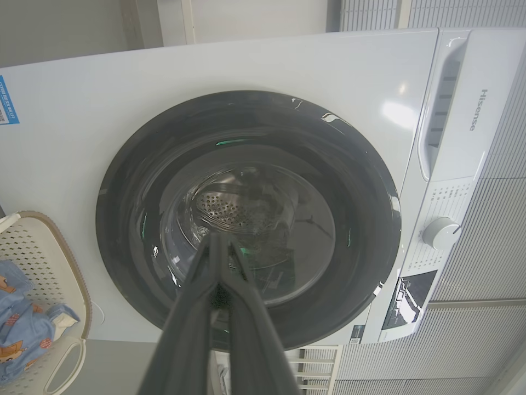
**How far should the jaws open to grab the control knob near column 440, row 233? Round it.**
5 centimeters

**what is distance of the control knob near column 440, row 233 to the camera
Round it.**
43 centimeters

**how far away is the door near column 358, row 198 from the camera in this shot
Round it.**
38 centimeters

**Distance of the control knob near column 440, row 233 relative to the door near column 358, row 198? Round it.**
17 centimeters

